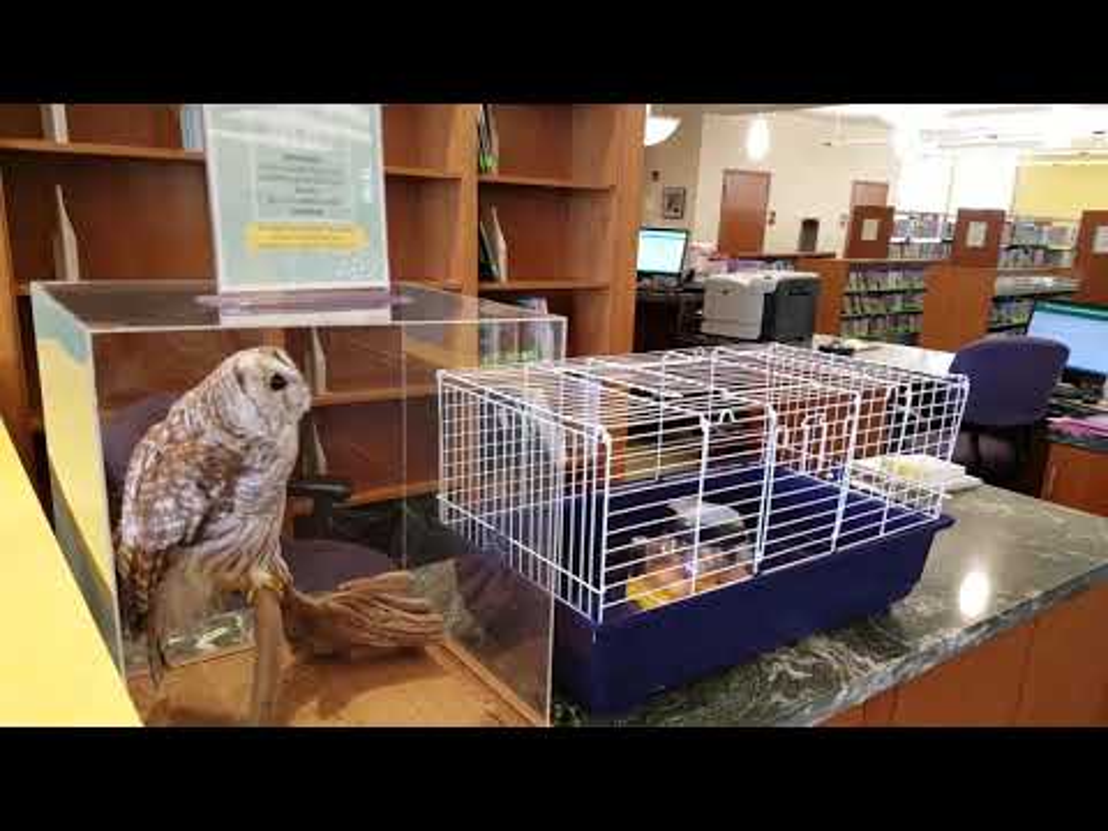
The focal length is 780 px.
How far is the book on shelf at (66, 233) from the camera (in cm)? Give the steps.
Edges: (61, 185), (66, 281)
Real size ≈ 26.8 cm
Size in pixels = √((66 − 61)² + (281 − 185)²) = 96 px
Depth = focal length × real size ÷ size in pixels = 780 × 26.8 ÷ 96 = 217.8 cm
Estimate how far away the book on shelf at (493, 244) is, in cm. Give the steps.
Edges: (491, 205), (495, 282)
Real size ≈ 29.6 cm
Size in pixels = √((495 − 491)² + (282 − 205)²) = 77 px
Depth = focal length × real size ÷ size in pixels = 780 × 29.6 ÷ 77 = 299.8 cm
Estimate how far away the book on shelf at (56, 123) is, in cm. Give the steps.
Edges: (54, 103), (58, 143)
Real size ≈ 10.7 cm
Size in pixels = √((58 − 54)² + (143 − 103)²) = 40 px
Depth = focal length × real size ÷ size in pixels = 780 × 10.7 ÷ 40 = 208.7 cm
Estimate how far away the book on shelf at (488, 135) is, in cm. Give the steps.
Edges: (488, 104), (489, 174)
Real size ≈ 25.7 cm
Size in pixels = √((489 − 488)² + (174 − 104)²) = 70 px
Depth = focal length × real size ÷ size in pixels = 780 × 25.7 ÷ 70 = 286.4 cm
